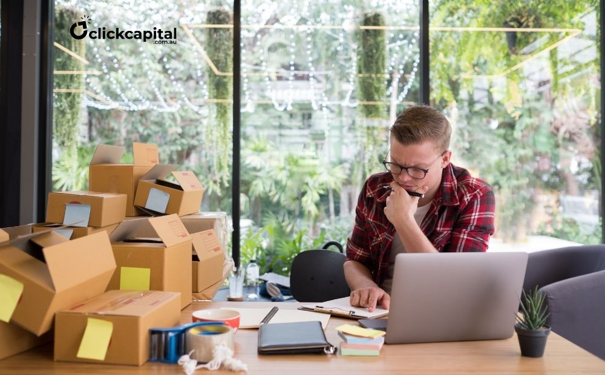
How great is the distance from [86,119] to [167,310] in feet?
8.97

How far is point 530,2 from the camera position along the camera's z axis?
363cm

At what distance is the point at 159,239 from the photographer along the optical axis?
173cm

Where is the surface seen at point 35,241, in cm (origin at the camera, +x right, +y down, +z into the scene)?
(-66, 13, 128)

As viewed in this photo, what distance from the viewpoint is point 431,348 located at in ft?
4.26

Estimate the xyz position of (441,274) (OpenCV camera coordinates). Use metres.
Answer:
(0.34, 0.21, 1.26)

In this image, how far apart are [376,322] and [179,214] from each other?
1193mm

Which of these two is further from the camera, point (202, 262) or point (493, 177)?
point (493, 177)

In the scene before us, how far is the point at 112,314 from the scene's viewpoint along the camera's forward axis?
3.87 feet

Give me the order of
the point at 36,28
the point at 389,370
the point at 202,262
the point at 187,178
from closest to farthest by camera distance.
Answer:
1. the point at 389,370
2. the point at 202,262
3. the point at 187,178
4. the point at 36,28

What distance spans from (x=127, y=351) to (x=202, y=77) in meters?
2.74

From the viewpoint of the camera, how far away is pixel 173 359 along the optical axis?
3.89 feet

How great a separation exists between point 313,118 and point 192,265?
2005mm

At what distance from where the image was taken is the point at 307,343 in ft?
4.06

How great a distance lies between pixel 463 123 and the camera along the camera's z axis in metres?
3.66

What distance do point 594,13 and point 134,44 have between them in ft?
10.7

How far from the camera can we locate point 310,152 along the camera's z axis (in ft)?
12.0

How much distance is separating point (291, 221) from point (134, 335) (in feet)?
8.24

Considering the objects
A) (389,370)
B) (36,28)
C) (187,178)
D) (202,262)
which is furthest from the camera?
(36,28)

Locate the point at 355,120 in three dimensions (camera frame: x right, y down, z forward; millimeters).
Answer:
(375, -473, 3645)

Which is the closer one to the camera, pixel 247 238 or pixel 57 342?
pixel 57 342

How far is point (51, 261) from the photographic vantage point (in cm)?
116

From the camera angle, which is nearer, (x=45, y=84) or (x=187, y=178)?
(x=187, y=178)
